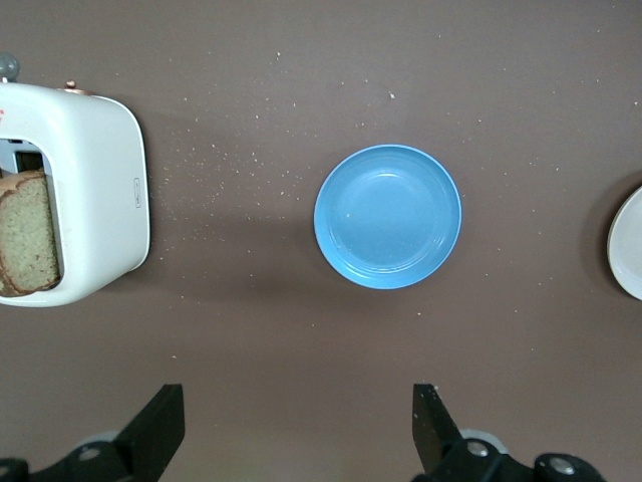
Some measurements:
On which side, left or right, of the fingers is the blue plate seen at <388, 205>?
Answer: Right
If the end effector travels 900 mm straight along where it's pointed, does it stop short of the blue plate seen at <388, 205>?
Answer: No
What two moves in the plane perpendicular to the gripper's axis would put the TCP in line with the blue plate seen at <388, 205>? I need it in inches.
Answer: 4 in right; 3 in up
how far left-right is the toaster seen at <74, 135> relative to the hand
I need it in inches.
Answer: 9 in left
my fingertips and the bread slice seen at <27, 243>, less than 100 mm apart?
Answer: No
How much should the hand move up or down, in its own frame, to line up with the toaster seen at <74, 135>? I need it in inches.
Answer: 6 in up
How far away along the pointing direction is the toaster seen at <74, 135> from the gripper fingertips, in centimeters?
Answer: ~22 cm
